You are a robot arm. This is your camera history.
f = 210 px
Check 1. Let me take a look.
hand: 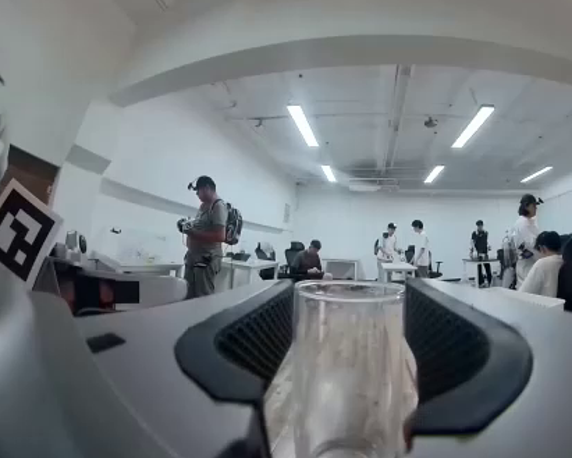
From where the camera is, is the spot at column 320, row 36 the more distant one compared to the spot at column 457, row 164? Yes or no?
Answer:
no
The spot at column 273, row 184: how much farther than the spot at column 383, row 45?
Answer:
15.6 ft
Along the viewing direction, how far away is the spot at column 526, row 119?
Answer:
6.5 ft
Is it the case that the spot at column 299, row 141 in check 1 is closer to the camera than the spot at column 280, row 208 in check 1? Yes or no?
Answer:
yes
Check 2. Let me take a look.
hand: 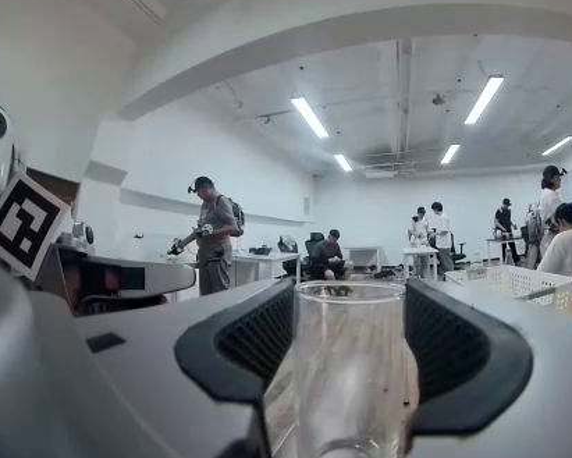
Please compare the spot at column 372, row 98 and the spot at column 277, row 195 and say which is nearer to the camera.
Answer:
the spot at column 372, row 98
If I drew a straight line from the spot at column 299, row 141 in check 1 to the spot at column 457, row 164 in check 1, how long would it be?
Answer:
15.1 ft
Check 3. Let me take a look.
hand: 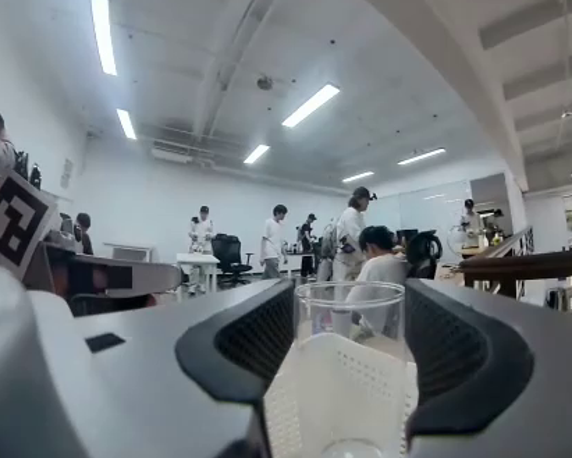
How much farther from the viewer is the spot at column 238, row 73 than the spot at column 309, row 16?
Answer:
3.8 ft
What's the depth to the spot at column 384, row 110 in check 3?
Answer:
11.2 ft
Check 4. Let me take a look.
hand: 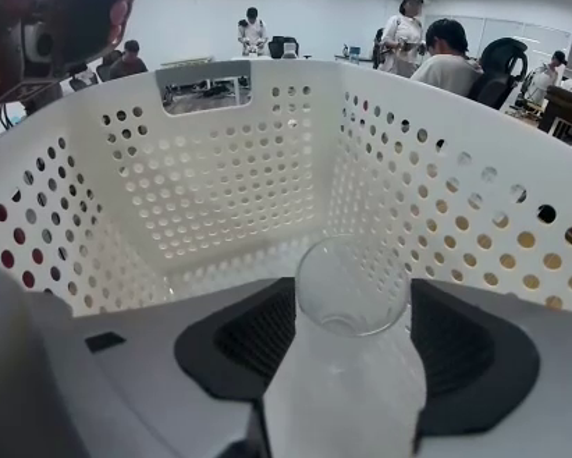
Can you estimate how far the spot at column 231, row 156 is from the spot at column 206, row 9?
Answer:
18.9 ft
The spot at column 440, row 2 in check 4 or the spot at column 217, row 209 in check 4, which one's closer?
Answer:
the spot at column 217, row 209 in check 4
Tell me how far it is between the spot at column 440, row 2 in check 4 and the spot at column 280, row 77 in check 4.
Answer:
23.0 ft
